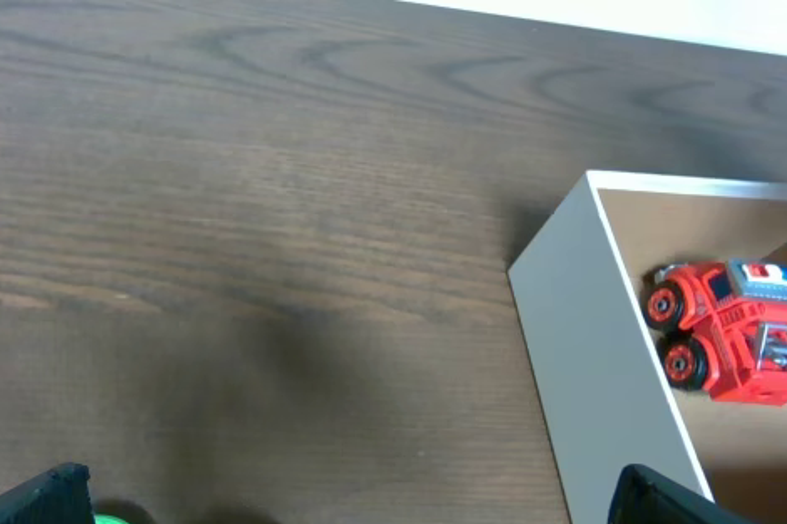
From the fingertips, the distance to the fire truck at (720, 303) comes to 32 cm.
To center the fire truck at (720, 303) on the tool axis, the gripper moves 22 cm to the right and 7 cm down.
